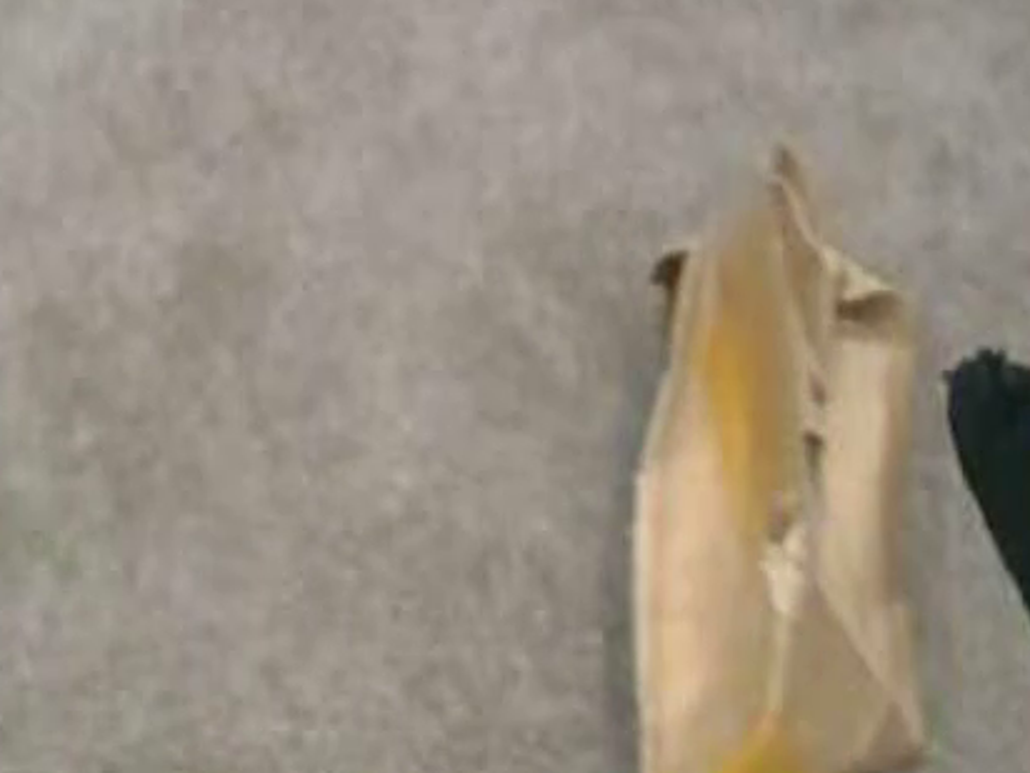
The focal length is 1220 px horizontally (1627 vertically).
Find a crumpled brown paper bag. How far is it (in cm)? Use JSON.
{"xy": [776, 569], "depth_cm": 32.3}
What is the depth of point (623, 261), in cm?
49.4
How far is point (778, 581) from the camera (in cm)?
32.2
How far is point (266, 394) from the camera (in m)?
0.49
